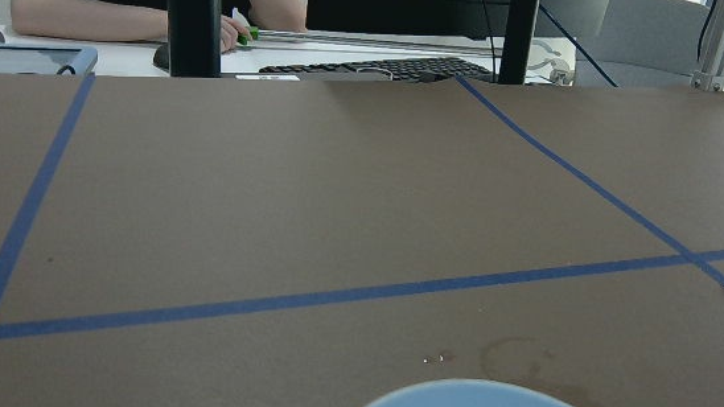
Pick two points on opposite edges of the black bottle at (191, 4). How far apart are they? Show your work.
Real size: about 6.7 cm
Edge pixels: (168, 4), (219, 4)
Size in the image = 219 - 168 = 51 px
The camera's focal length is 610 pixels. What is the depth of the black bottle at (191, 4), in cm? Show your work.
Distance from the camera = focal length * real size / size in the image = 610 * 6.7 / 51 = 80.1 cm
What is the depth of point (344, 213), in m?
0.404
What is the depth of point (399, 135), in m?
0.555
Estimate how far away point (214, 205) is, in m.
0.392
